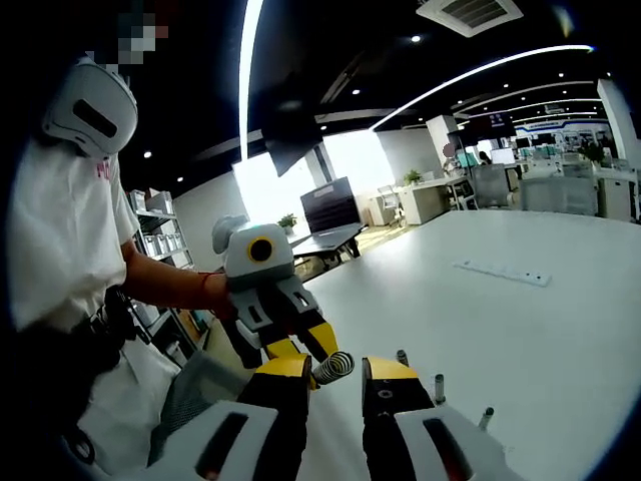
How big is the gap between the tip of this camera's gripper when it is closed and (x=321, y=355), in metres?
0.049

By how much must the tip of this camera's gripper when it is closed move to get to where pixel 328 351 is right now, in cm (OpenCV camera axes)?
(-0.6, 1.6, 3.4)

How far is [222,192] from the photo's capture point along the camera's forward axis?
3612 millimetres

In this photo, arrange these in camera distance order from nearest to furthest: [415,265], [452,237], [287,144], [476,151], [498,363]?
[498,363] → [415,265] → [452,237] → [287,144] → [476,151]

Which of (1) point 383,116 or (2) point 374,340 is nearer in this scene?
(2) point 374,340

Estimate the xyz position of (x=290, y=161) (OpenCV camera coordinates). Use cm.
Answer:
(-20.3, -47.8, 100.2)

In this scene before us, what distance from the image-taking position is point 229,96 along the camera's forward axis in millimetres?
2071

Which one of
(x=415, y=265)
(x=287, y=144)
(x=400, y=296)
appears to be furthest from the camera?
(x=287, y=144)

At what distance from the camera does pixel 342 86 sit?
291.7 cm

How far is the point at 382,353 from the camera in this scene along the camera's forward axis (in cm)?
35.2

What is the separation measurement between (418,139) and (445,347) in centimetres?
617.8

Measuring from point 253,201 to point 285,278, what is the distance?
404.4cm

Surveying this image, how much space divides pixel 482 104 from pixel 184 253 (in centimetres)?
744.3

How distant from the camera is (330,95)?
10.488 ft

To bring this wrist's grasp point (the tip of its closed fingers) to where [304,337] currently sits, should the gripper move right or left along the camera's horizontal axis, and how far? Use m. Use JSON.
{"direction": "left", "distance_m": 0.027}

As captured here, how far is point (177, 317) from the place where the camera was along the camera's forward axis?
1578 mm

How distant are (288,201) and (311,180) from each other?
0.674 meters

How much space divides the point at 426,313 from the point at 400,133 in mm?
5762

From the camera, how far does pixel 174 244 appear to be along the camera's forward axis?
7.279 feet

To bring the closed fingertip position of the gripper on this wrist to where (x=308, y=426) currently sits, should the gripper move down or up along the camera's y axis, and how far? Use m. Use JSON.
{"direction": "down", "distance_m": 0.193}

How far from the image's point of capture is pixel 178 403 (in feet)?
0.602

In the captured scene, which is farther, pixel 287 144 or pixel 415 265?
pixel 287 144

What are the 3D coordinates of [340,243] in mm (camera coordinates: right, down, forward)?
(38, -49, 852)

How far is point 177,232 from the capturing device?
99.04 inches

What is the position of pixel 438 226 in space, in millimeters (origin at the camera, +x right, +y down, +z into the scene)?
(519, -136, 929)

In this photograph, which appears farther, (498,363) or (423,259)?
(423,259)

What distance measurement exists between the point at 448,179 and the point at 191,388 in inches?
168.90
